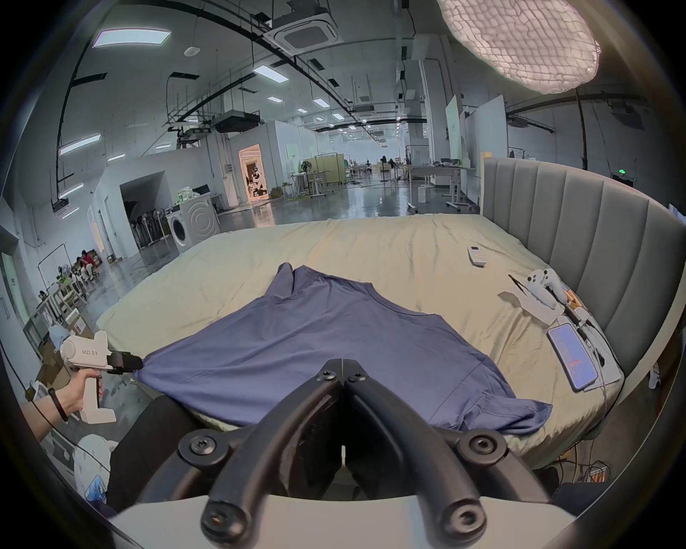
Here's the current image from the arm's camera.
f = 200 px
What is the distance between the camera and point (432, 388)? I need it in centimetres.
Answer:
25.2
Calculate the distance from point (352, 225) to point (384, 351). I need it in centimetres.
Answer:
81.3
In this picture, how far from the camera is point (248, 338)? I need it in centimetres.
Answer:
40.2
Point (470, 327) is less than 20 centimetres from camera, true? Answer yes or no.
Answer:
no
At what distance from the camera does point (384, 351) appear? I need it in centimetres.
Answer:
33.9
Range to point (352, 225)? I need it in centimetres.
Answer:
104.8
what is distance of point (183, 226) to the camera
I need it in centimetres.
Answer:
221.0
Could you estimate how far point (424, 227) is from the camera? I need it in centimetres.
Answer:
89.8
